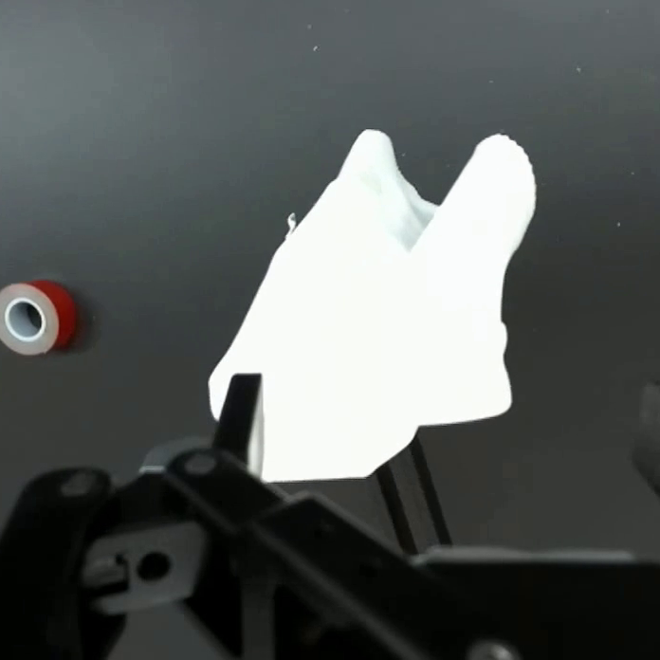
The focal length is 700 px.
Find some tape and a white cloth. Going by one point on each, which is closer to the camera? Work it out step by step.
Tape: pixel (31, 305), depth: about 50.1 cm
White cloth: pixel (369, 340), depth: about 21.6 cm
Depths: 21.6 < 50.1
Answer: white cloth
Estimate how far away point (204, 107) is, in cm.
45.6
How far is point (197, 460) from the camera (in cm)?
11.6
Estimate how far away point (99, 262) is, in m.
0.496
